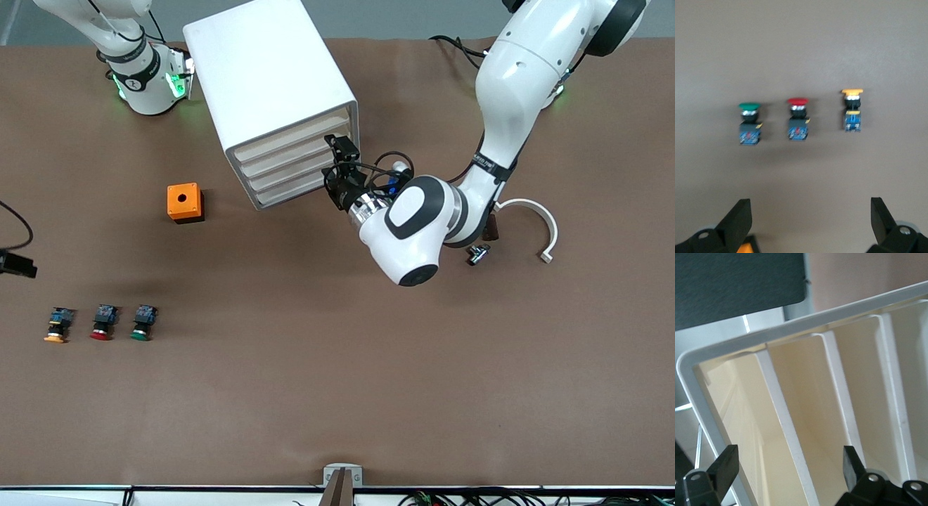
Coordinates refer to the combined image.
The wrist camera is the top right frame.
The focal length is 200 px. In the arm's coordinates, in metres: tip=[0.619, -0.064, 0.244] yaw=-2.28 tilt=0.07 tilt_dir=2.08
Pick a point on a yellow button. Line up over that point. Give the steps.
Yellow button: pixel (852, 108)
Going straight down, the gripper lands at: (820, 133)
Offset right in the picture ≈ 0.060 m
Offset up in the picture ≈ 0.051 m
Picture right, in the arm's axes = (cos(yaw), sin(yaw)) = (cos(-2.28), sin(-2.28)) = (-0.651, -0.759)
Picture up, in the arm's axes = (-sin(yaw), cos(yaw)) = (0.759, -0.651)
Move = offset right × picture right + offset up × picture up = 0.060 × (-0.651, -0.759) + 0.051 × (0.759, -0.651) = (0.000, -0.079) m
Goal = tip + move = (0.619, -0.064) + (0.000, -0.079) = (0.619, -0.143) m
Length of the move = √(0.000² + (-0.079)²) = 0.079 m
Lined up to begin with (within 0.02 m)? 0.079 ≥ 0.02, so no
